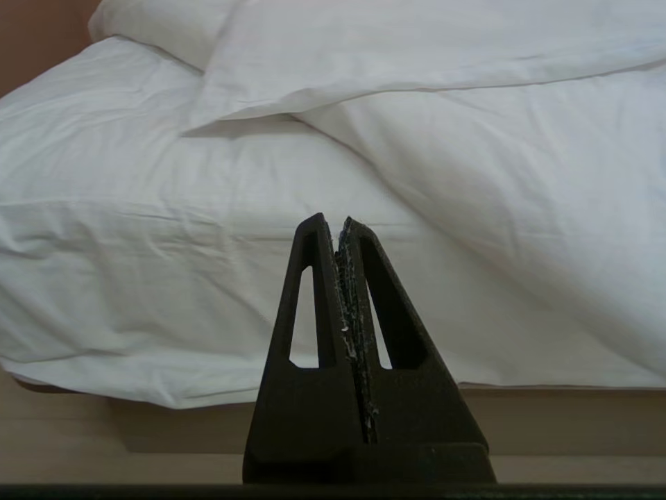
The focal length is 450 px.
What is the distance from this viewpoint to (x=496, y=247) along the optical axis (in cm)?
39.5

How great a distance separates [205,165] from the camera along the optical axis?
47.4 centimetres

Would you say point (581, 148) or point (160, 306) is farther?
point (160, 306)

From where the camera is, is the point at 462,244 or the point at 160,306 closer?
the point at 462,244

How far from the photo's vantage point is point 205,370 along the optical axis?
0.538 m

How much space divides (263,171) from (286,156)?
0.106 feet

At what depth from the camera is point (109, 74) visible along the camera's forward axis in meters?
0.677

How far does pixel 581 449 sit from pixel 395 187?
671 mm

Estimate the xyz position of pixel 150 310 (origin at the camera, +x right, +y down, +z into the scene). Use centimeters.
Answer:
(-21.1, 7.0, 50.2)

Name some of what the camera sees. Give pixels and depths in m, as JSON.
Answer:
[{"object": "bed", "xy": [87, 277], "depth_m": 0.478}]

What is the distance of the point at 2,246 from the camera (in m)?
0.455

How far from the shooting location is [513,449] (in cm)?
81.1

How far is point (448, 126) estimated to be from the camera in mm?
420

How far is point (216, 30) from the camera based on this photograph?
2.121 feet

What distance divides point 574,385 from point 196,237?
0.478 meters

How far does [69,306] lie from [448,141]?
44.3cm

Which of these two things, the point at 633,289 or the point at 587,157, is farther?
the point at 587,157

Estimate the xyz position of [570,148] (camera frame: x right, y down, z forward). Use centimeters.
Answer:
(19.9, -8.6, 39.0)
